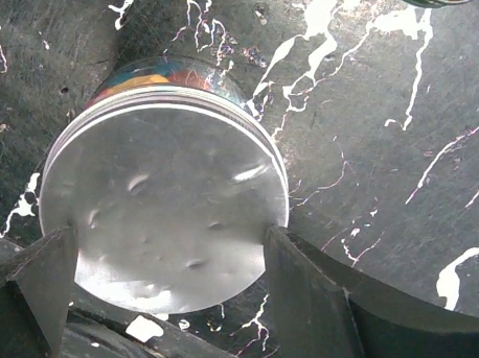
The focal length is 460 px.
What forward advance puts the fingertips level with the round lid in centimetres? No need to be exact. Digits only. 1
